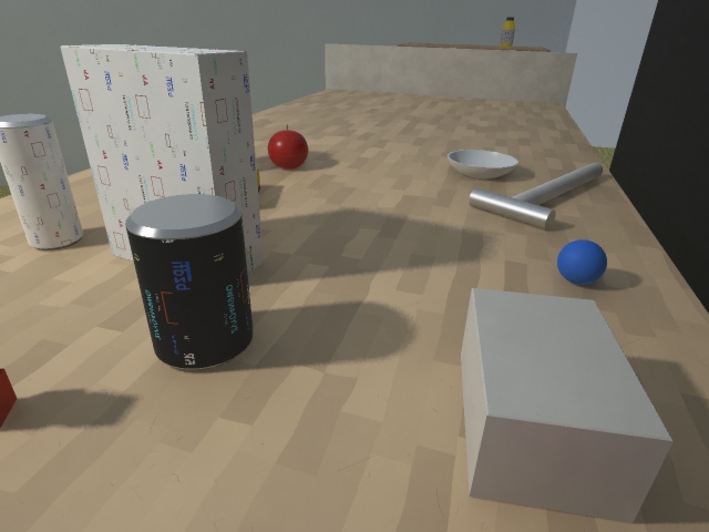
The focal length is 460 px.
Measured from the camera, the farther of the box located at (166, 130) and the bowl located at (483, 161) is the bowl.
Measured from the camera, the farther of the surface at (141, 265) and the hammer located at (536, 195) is the hammer located at (536, 195).
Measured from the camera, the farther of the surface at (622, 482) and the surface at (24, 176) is the surface at (24, 176).
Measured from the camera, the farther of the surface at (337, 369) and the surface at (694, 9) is the surface at (694, 9).
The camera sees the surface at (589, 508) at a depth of 23.4 cm.
